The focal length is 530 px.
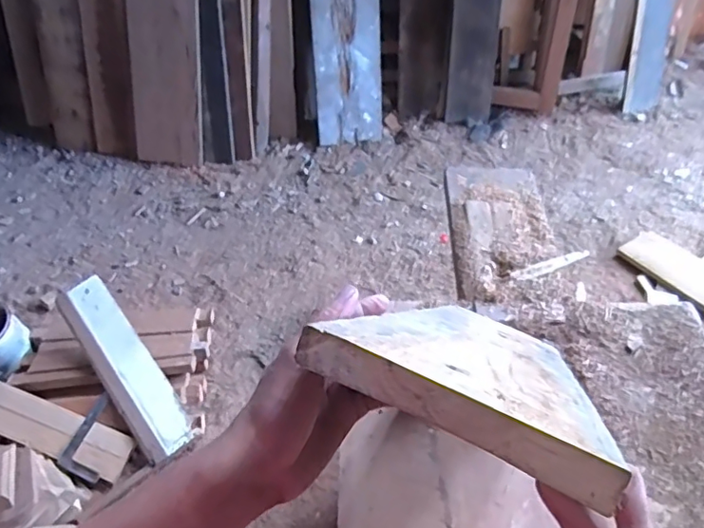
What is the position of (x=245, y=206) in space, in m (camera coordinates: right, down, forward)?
(-0.415, -0.225, 2.094)

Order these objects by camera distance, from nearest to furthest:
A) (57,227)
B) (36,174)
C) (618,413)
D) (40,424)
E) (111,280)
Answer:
(618,413) < (40,424) < (111,280) < (57,227) < (36,174)

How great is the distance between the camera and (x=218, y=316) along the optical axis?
5.609 feet

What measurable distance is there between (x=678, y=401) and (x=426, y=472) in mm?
422

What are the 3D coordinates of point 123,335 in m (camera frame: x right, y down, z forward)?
(-0.644, 0.202, 1.516)

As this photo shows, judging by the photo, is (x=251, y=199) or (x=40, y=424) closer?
(x=40, y=424)

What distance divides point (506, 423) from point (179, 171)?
7.063 feet

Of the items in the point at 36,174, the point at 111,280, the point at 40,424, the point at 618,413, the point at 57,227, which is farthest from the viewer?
the point at 36,174

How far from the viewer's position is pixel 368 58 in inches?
86.13

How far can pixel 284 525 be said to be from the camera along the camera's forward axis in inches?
53.09

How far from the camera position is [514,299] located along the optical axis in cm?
94.4

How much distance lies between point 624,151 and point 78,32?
224.5 centimetres

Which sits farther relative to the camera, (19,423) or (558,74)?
(558,74)

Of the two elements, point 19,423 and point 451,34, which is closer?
point 19,423

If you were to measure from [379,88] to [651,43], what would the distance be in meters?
1.193

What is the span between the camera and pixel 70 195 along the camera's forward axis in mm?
2134

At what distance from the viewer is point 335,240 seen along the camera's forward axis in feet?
6.475

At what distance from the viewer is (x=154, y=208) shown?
2.112 metres

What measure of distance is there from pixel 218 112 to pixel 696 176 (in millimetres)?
1972

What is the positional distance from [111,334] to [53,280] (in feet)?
1.843

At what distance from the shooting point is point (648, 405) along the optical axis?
2.706ft

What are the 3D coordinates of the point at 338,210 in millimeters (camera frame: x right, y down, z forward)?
(-51, -208, 2070)

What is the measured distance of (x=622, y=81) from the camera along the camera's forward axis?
2356mm
